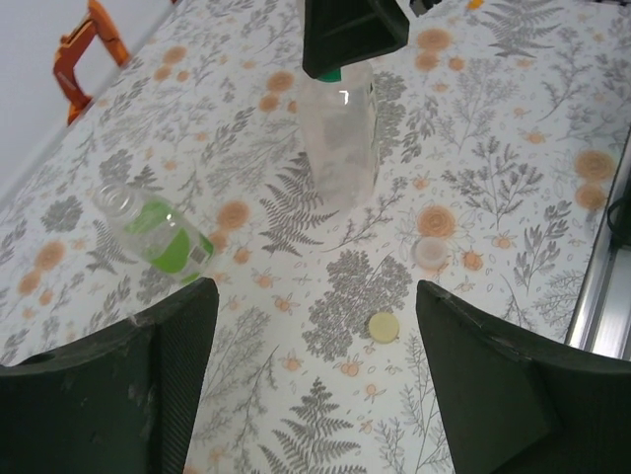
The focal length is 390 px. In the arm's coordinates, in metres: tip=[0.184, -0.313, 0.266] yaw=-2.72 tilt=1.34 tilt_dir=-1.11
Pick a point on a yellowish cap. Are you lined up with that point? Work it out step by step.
Yellowish cap: at (385, 323)
Going straight down, the gripper lands at: (366, 373)
Offset right in the picture ≈ 0.022 m
Offset up in the picture ≈ 0.044 m
Picture right, in the arm's axes = (cos(yaw), sin(yaw)) = (cos(-2.72), sin(-2.72)) = (-0.912, -0.409)
Picture up, in the arm's axes = (-sin(yaw), cos(yaw)) = (0.409, -0.912)
Move = offset right · picture right + offset up · picture up = 0.022 · (-0.912, -0.409) + 0.044 · (0.409, -0.912) = (-0.002, -0.049) m
New position = tip + move = (0.184, -0.313) + (-0.002, -0.049) = (0.182, -0.362) m
Length of the move = √((-0.002)² + (-0.049)²) = 0.049 m
Lined up (within 0.02 m)? 0.049 ≥ 0.02, so no
